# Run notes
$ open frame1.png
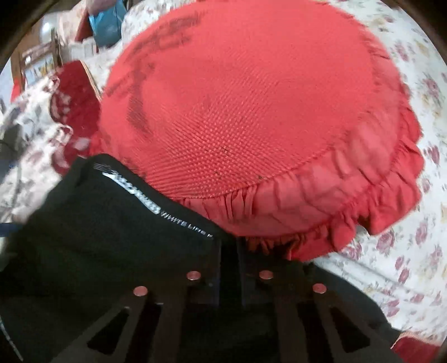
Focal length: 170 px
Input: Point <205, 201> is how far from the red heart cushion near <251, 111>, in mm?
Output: 65 mm
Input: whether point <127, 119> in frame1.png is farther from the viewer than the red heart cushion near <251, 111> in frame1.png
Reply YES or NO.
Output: YES
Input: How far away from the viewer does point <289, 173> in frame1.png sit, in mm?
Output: 90 mm
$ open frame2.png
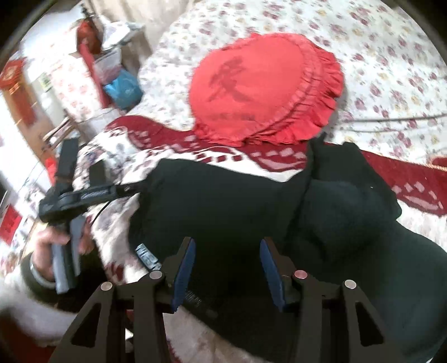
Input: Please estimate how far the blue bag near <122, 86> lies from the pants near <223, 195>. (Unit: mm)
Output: 1088 mm
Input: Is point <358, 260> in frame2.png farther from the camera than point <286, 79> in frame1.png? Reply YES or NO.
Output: YES
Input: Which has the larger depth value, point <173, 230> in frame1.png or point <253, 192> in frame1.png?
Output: point <173, 230> in frame1.png
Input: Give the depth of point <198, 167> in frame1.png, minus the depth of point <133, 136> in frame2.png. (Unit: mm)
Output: -438 mm
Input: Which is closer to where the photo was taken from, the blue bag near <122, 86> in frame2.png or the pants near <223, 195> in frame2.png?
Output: the pants
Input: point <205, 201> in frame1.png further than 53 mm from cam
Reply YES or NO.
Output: YES
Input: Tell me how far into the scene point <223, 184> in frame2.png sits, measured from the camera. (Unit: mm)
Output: 226 mm
